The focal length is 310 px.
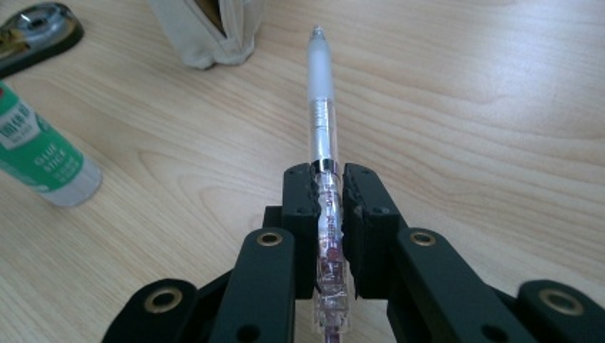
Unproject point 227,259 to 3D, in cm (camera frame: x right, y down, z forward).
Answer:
(-3.1, 3.7, 13.0)

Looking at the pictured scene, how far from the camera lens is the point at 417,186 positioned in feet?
0.465

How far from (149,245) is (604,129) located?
222 mm

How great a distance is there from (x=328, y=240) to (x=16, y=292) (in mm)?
136

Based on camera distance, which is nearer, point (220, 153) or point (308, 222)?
point (308, 222)

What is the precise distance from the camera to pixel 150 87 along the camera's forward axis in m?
0.193

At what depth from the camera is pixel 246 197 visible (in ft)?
0.476

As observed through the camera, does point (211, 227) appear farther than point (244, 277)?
Yes

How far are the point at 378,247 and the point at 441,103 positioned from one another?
4.84 inches

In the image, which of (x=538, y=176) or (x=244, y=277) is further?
(x=538, y=176)

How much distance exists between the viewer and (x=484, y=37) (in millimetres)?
196

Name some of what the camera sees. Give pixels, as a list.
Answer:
- clear pen (321, 113)

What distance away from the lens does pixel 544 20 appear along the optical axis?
201 mm

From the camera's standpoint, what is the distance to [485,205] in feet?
0.441

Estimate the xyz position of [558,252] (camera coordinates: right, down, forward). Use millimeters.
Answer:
(101, 32, 121)

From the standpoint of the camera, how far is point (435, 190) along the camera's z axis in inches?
5.51

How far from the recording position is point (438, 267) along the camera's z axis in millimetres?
61

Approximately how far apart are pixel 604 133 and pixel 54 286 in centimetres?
25.9
